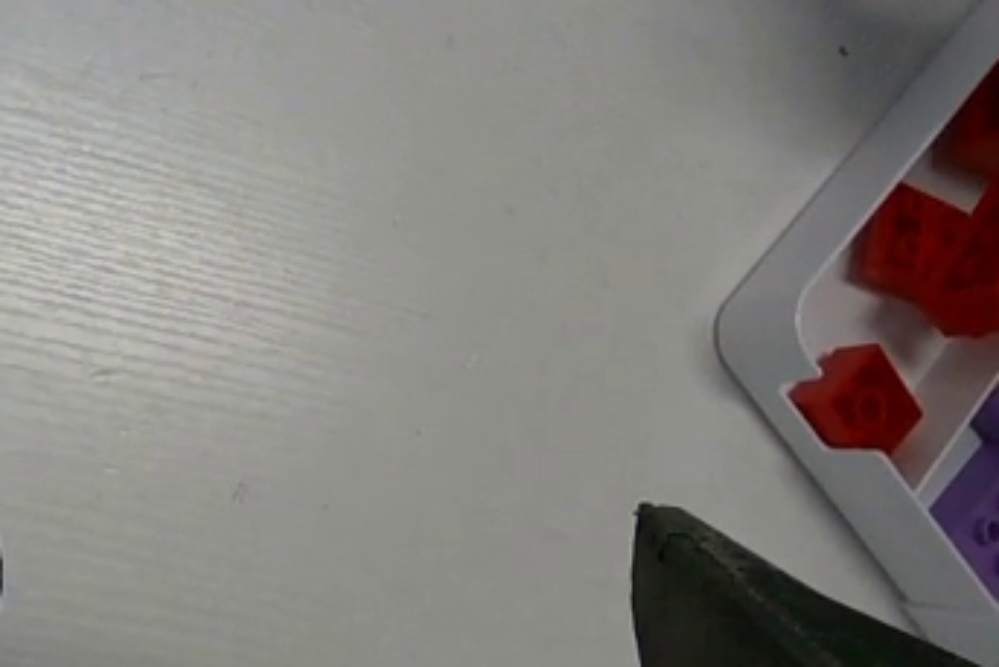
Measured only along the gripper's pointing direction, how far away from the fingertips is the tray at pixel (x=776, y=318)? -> 16.6 centimetres.
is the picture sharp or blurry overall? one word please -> blurry
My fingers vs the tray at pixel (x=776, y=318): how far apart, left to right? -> Right 13.7 centimetres.
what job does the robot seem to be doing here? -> it looks like it's picking or sorting plastic bricks by colour, with a divided tray.
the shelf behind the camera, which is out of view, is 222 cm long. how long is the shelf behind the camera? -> 222 cm
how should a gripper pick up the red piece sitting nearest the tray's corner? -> close gently on two opposite sides of it and lift straight up so it clears the tray's rim.
